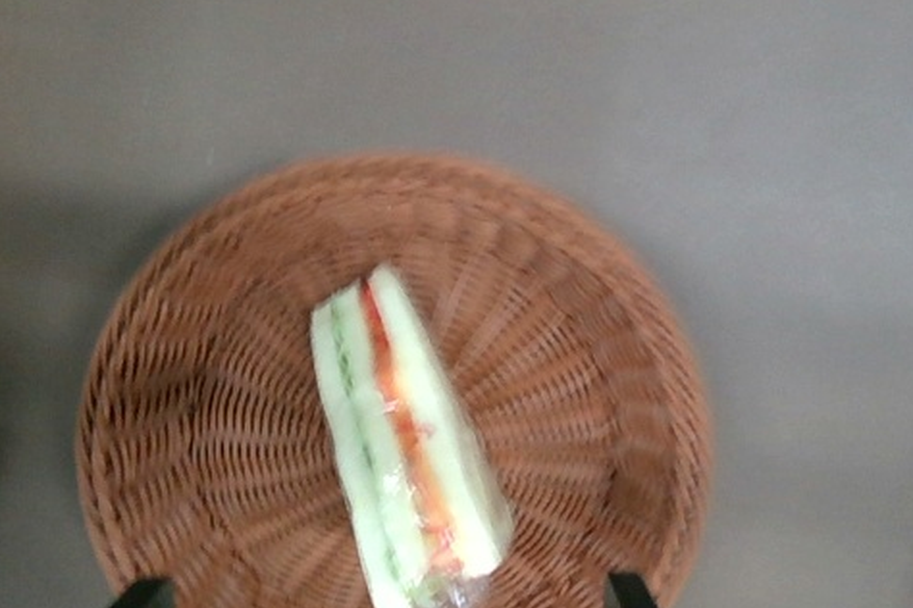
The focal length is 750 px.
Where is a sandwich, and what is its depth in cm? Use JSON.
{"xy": [405, 443], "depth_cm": 29.2}
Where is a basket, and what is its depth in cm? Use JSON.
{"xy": [182, 414], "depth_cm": 37.2}
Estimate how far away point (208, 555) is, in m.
0.38
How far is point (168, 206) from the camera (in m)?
0.38
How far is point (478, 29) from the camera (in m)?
0.37
